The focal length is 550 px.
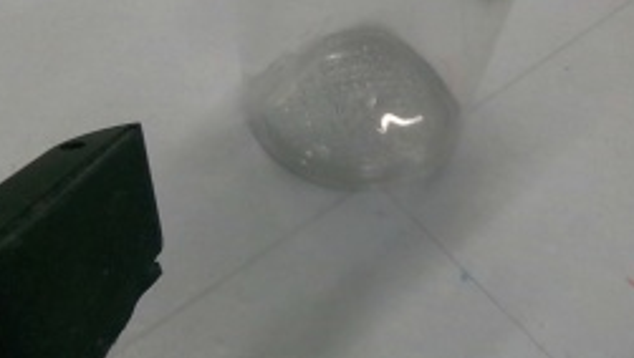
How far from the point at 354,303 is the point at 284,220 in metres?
0.033

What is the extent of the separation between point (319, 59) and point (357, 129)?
3.4 cm

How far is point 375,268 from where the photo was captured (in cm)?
15.8

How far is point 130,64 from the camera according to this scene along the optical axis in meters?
0.198

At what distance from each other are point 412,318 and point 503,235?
4.0 centimetres

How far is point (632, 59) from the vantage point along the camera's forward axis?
20.8cm

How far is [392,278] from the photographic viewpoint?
15.6 cm

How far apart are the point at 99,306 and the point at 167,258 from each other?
0.082 metres

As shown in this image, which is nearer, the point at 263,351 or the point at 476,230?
the point at 263,351

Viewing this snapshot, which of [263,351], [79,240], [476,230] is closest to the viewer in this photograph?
[79,240]

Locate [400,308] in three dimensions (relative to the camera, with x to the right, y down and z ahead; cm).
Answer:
(2.4, 3.6, 15.1)

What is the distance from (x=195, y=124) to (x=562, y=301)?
127 millimetres

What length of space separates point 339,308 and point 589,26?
0.528ft

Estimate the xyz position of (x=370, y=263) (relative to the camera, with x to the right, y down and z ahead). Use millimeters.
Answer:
(16, 25, 159)

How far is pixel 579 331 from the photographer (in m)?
0.147

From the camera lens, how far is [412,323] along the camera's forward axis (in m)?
0.149

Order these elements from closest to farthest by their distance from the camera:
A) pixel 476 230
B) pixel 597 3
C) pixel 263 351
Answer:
pixel 263 351
pixel 476 230
pixel 597 3

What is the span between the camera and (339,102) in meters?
0.192

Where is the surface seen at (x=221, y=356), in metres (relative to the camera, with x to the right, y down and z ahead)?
(-0.024, 0.046, 0.144)

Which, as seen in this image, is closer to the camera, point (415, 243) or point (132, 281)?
point (132, 281)

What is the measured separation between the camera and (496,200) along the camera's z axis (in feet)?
0.560

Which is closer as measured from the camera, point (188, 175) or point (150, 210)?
point (150, 210)

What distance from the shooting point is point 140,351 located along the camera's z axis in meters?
0.144
